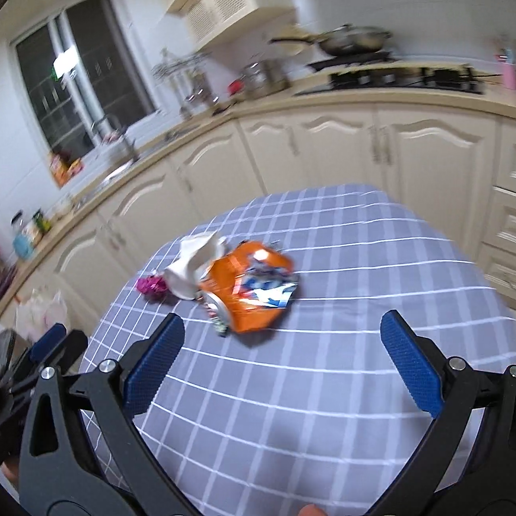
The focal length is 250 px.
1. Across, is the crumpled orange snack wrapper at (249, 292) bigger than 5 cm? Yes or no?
yes
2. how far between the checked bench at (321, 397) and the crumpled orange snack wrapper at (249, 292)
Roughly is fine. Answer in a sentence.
The distance of the checked bench at (321, 397) from the crumpled orange snack wrapper at (249, 292) is about 13 cm.
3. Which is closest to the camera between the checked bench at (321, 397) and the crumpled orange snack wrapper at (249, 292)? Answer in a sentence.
Comparing the checked bench at (321, 397) and the crumpled orange snack wrapper at (249, 292), the smaller distance from the camera belongs to the checked bench.
